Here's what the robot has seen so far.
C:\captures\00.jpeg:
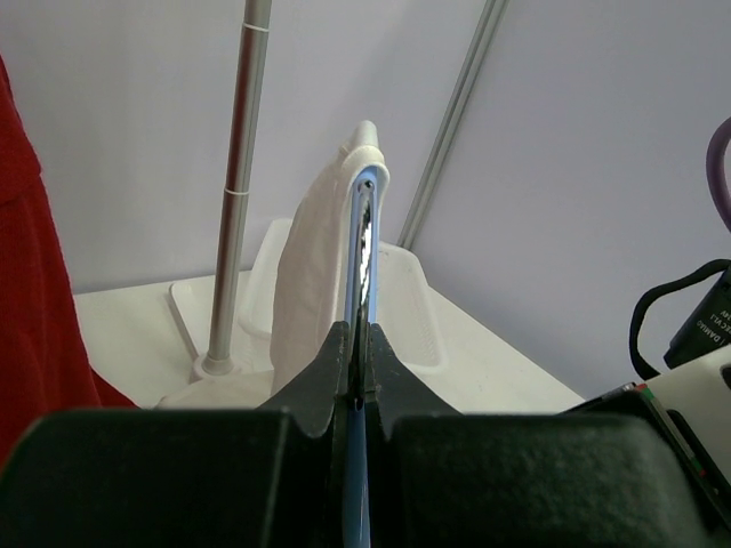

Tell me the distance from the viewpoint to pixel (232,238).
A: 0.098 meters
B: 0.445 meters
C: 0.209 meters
B
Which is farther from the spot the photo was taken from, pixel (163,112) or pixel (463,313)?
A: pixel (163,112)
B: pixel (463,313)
B
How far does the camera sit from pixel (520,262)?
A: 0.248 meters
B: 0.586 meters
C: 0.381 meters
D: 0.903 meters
D
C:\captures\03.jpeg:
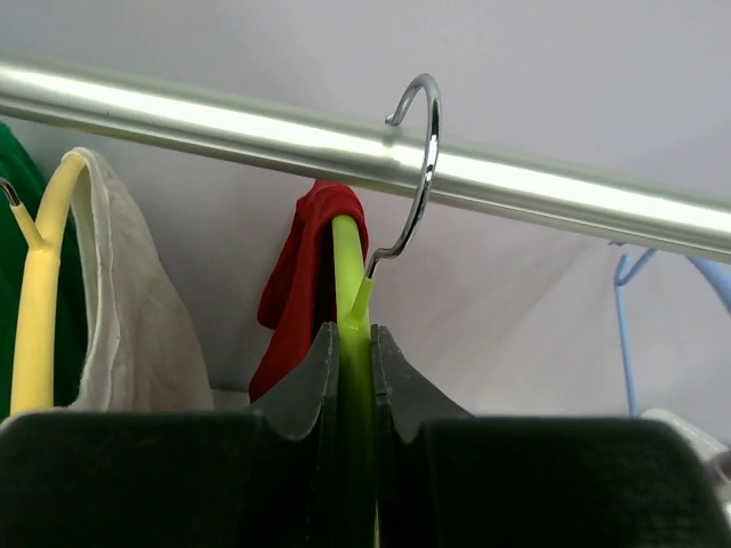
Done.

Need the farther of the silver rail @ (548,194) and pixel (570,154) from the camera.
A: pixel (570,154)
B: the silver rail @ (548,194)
A
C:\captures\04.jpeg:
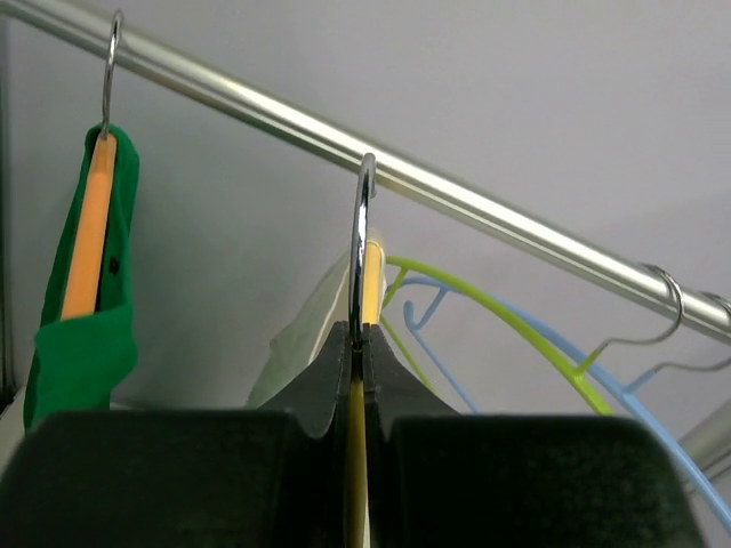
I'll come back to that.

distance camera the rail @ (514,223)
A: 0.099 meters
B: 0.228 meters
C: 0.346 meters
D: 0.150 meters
B
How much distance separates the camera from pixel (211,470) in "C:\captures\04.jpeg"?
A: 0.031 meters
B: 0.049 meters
A
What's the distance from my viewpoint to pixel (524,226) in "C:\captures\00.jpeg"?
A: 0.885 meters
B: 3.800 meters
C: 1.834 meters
A
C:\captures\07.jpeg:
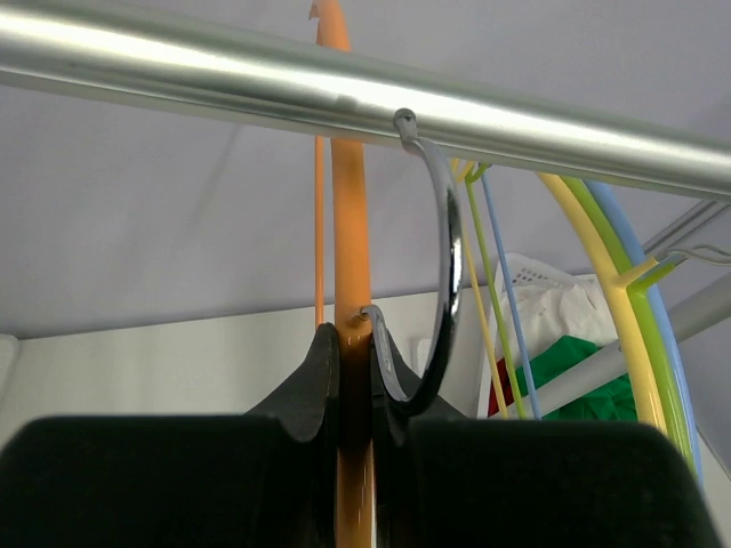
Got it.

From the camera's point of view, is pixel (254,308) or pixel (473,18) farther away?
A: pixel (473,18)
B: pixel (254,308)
B
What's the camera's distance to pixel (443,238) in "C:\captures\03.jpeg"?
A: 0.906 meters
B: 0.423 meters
B
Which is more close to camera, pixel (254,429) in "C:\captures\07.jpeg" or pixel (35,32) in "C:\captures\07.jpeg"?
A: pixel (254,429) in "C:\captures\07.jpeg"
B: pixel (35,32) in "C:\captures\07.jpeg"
A
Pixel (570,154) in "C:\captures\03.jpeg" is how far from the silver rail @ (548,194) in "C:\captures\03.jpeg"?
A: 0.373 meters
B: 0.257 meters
B
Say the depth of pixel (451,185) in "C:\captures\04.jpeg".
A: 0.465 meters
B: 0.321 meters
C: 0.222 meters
C
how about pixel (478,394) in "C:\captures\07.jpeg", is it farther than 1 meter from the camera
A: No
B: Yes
A
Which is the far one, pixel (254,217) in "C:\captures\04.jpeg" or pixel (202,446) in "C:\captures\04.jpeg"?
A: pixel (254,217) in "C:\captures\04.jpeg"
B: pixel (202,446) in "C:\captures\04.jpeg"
A
